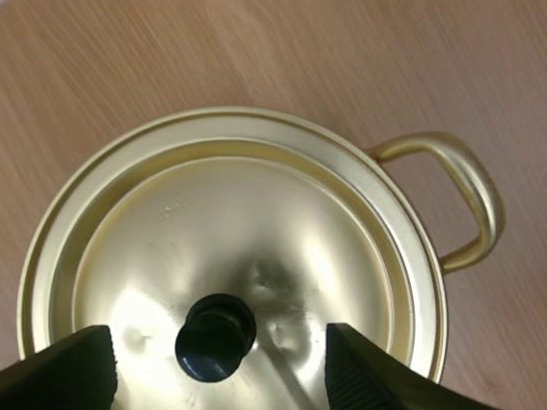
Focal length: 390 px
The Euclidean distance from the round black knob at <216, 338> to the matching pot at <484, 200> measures 98 mm.
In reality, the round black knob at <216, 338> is 23 mm wide.
